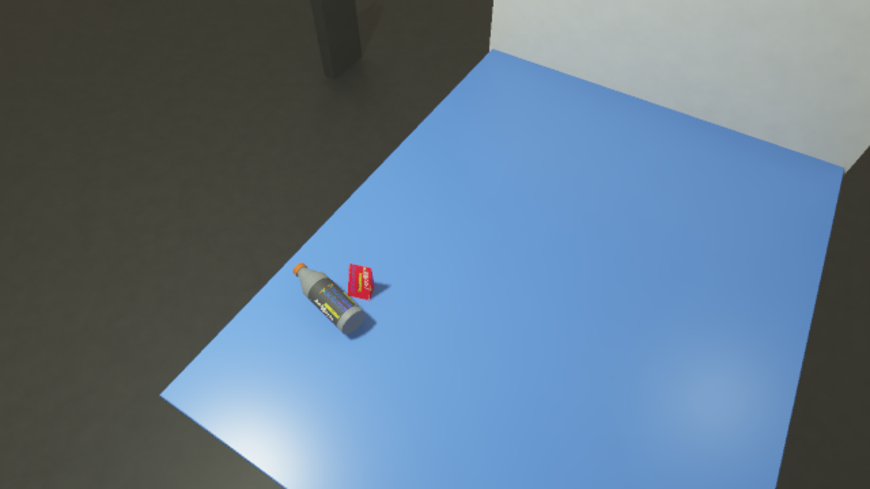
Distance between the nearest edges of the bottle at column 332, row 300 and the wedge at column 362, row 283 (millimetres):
19
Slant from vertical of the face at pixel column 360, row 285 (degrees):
26
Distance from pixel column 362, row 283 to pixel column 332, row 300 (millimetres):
83
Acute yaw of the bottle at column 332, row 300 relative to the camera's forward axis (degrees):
45
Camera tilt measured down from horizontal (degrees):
53
